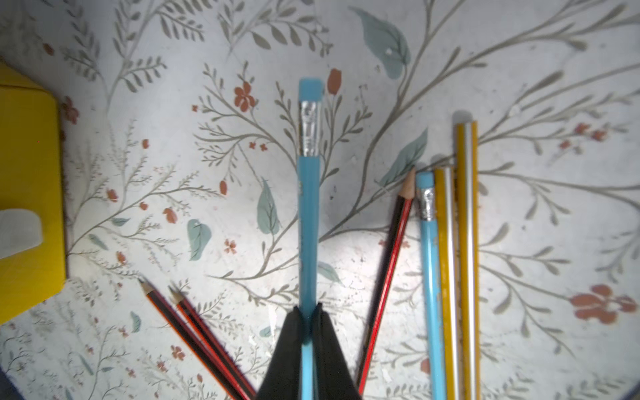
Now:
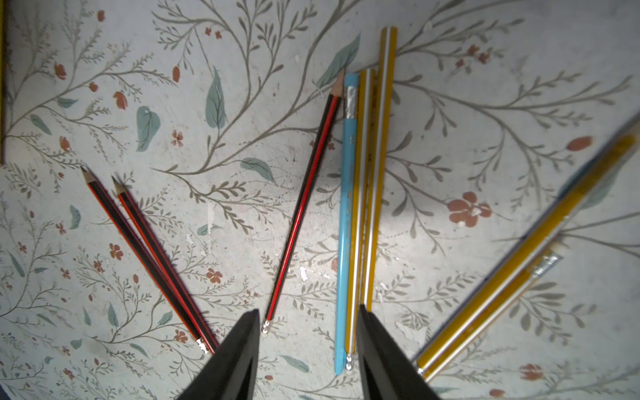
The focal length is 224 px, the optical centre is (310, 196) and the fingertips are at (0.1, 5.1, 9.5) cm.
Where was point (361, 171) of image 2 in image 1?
[450, 269]
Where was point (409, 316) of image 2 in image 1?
out of view
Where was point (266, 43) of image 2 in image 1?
[317, 149]
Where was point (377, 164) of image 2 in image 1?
[470, 260]
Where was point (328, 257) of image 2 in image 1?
[415, 358]
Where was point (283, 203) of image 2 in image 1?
[354, 304]
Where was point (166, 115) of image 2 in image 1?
[216, 225]
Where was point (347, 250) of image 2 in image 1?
[440, 353]
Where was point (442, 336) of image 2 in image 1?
out of view
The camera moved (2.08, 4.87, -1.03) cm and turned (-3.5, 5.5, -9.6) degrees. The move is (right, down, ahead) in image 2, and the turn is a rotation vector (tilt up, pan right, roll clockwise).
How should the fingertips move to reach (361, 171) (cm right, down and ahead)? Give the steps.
Same point in image 1: (450, 269)
Lens distortion: small
Without the rotation = (450, 269) rotated by (3.5, -5.5, 9.6) degrees = (408, 270)
Shift in y = 270 - 171 = 99 px
Pixels from centre = 270 - 196 = 74 px
Depth = (focal length * move down - pixels from centre * move ahead) / shift = (224 * 4.87 - 74 * (-1.03)) / 99 = (1090.88 - (-76.22)) / 99 = 1167.1 / 99 = 11.8 cm
Right of the camera = (x - centre x) * depth / focal length = (361 - 310) * 11.8 / 224 = 2.7 cm
Down from the camera = (y - centre y) * depth / focal length = (171 - 196) * 11.8 / 224 = -1.3 cm
From the fingertips = (right, down, depth) - fingertips = (2.7, -1.3, 11.8) - (0.1, 5.1, 9.5) = (2.6, -6.4, 2.3) cm
Is that point where the fingertips would close? no
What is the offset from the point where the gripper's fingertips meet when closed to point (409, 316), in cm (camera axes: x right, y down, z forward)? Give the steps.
Same point in image 1: out of view, so can't triangulate
Estimated depth ≈ 14.5 cm
Right of the camera ≈ 6.4 cm
Down from the camera ≈ 7.3 cm
From the fingertips = (right, down, depth) - fingertips = (6.4, 7.3, 14.5) - (0.1, 5.1, 9.5) = (6.3, 2.2, 5.0) cm
Is that point where the fingertips would close? no
